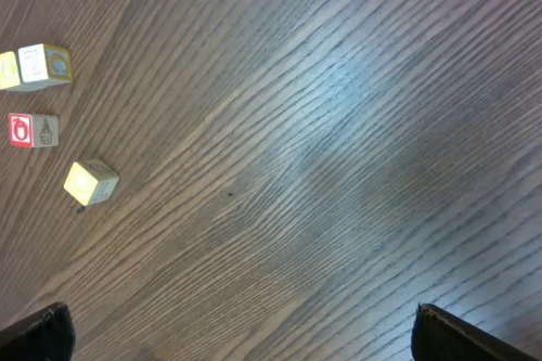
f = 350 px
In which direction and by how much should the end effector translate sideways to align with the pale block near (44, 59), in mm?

172 mm to the left

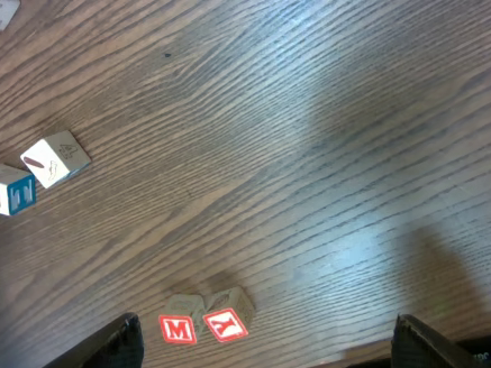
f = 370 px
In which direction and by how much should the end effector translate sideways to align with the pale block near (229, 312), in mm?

30 mm to the left

